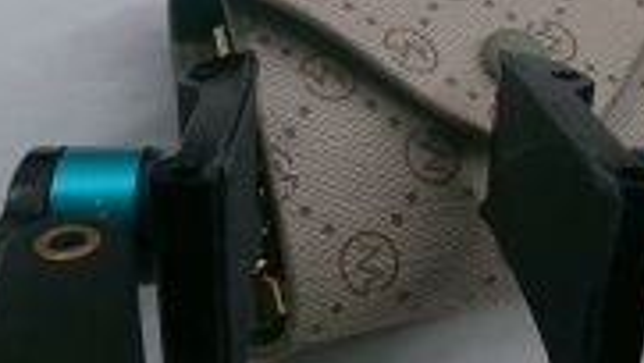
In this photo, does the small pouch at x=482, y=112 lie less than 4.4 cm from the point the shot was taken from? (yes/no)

no

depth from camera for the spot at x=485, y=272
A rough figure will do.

11 cm

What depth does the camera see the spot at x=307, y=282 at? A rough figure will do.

10 cm

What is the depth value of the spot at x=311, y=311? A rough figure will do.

10 cm

